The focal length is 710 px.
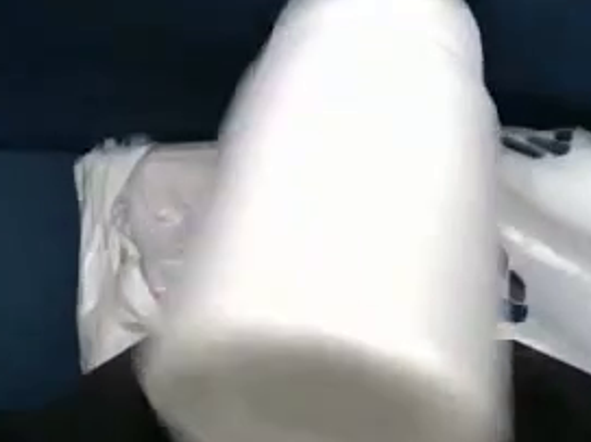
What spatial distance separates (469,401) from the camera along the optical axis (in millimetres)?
77

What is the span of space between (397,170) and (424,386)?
2.5 cm

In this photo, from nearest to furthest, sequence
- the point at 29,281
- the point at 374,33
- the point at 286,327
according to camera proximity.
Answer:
the point at 286,327 < the point at 374,33 < the point at 29,281

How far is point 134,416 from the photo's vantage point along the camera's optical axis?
0.082m

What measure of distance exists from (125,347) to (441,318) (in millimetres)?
52

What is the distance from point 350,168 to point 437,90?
0.77 inches

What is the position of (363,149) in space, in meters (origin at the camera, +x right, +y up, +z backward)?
(0.008, 0.008, -0.084)

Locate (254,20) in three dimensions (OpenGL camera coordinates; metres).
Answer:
(-0.007, 0.033, -0.118)

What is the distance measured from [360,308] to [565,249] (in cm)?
5.8

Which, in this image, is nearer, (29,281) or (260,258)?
(260,258)

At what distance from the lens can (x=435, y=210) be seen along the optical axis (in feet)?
0.272

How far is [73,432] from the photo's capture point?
7.0cm

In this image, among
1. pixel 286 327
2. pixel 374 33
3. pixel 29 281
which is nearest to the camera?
pixel 286 327

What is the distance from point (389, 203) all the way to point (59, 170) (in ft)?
0.318

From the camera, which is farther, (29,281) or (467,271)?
(29,281)

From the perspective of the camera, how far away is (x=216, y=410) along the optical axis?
82 mm

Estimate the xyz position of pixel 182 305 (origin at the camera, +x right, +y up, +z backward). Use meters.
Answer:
(-0.013, -0.010, -0.079)

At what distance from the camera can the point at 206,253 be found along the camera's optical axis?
0.267 ft

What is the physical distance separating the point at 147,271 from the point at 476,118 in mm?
54

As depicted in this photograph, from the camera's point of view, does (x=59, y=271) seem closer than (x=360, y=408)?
No

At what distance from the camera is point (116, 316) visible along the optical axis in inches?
4.28

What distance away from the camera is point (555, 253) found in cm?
11.7

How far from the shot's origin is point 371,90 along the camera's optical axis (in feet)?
0.296
